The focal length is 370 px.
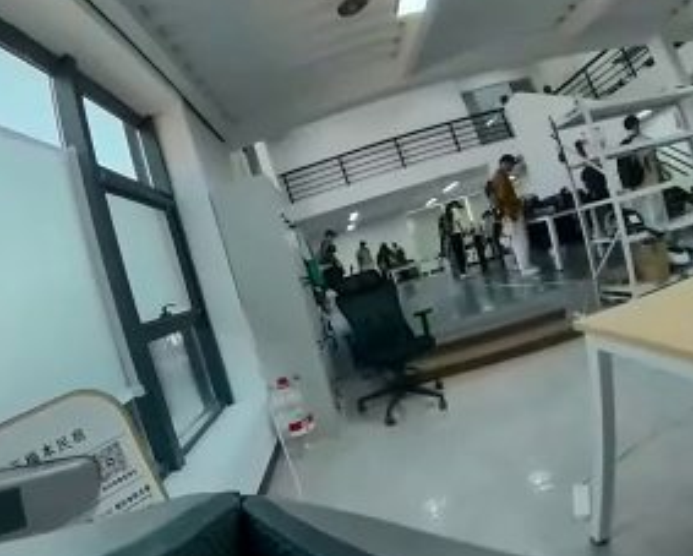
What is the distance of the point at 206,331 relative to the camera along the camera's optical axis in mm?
2332

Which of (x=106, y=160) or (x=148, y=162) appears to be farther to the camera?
(x=148, y=162)

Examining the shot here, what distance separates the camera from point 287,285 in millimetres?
2366

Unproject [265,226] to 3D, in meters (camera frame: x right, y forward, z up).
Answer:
(-0.518, 2.380, 0.344)

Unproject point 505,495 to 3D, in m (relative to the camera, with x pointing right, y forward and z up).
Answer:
(0.701, 1.396, -0.868)

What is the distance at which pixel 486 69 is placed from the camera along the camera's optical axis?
11.618 ft

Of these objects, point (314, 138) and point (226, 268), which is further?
point (314, 138)

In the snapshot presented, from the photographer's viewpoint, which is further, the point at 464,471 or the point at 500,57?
the point at 500,57

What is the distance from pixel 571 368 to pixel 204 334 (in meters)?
2.52

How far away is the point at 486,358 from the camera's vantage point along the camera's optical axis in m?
2.97

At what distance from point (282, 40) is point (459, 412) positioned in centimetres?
288.6

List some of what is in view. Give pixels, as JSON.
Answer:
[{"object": "card stand", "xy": [33, 442]}]

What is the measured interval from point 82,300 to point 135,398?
1.676 feet

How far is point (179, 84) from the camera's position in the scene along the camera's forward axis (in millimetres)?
2347

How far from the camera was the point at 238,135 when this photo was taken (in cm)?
350.8

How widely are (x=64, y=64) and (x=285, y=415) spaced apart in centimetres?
235.9

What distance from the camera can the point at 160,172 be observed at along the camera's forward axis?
232.8 cm

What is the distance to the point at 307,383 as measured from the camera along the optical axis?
2335mm
